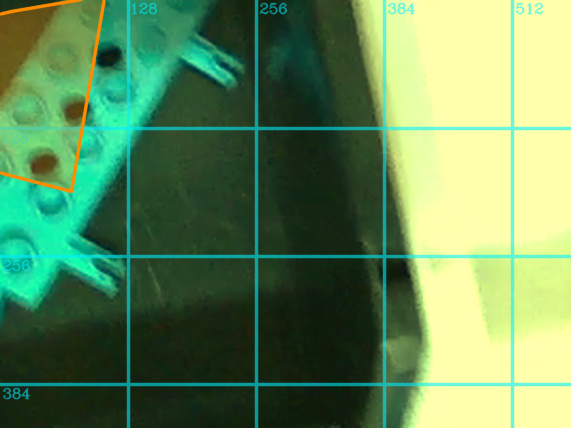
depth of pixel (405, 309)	16.2 cm
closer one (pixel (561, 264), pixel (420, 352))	pixel (420, 352)
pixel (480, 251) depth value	24.6 cm
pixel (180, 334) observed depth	22.7 cm
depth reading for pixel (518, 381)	22.4 cm
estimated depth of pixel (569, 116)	25.4 cm
